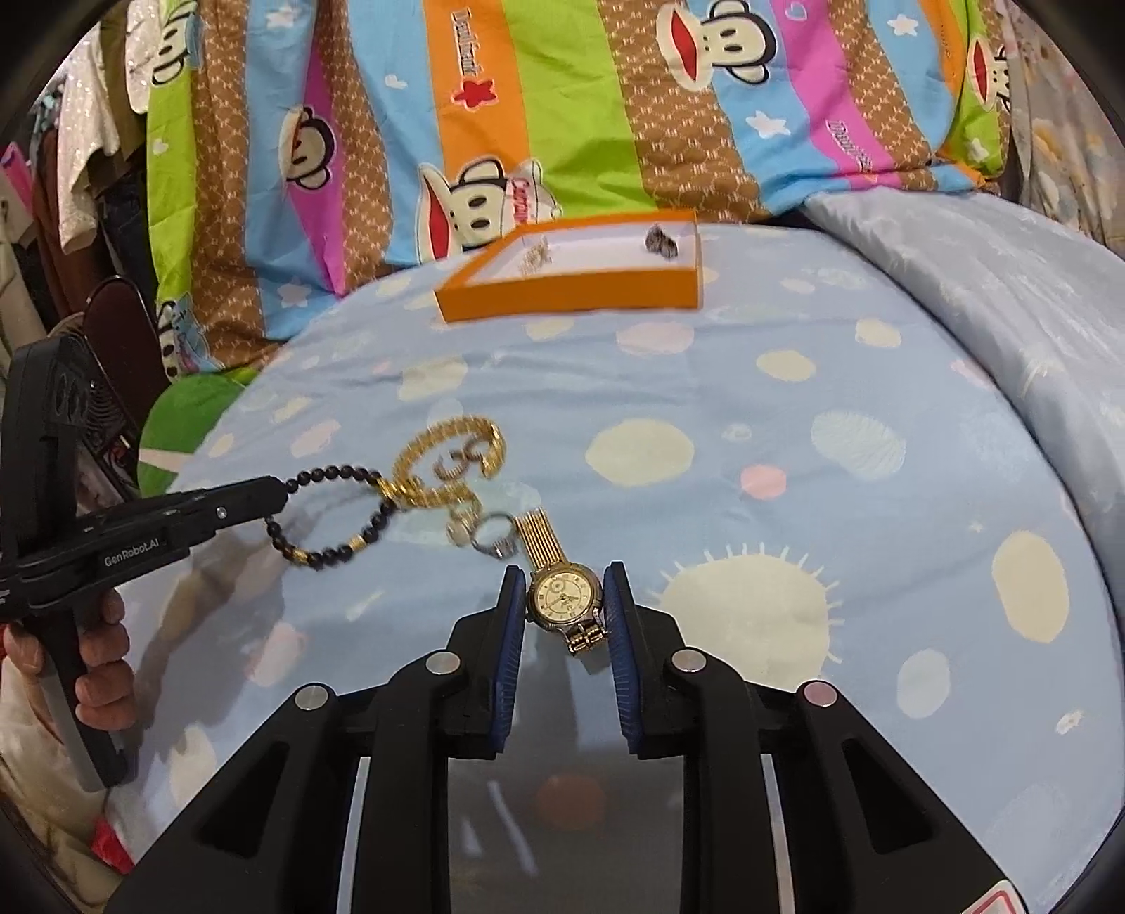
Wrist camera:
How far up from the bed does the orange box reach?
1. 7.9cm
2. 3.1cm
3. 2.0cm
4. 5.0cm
2
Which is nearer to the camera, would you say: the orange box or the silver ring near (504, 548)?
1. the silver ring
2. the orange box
1
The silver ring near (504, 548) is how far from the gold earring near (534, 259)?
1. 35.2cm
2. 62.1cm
1
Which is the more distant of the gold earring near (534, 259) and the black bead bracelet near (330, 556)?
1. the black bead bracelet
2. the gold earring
2
